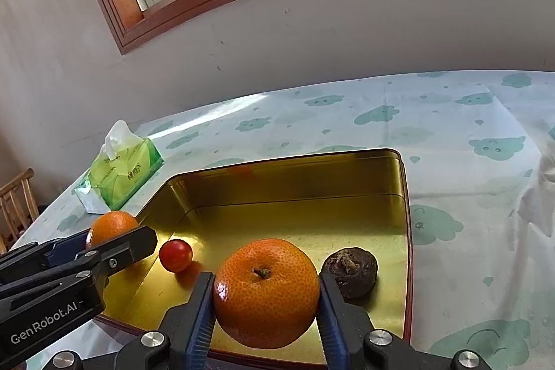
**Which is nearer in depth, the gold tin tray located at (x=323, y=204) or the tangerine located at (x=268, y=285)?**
The tangerine, it seems.

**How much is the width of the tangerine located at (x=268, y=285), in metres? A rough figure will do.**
I'd say 0.04 m.

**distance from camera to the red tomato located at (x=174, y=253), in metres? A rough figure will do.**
0.26 m from the camera.

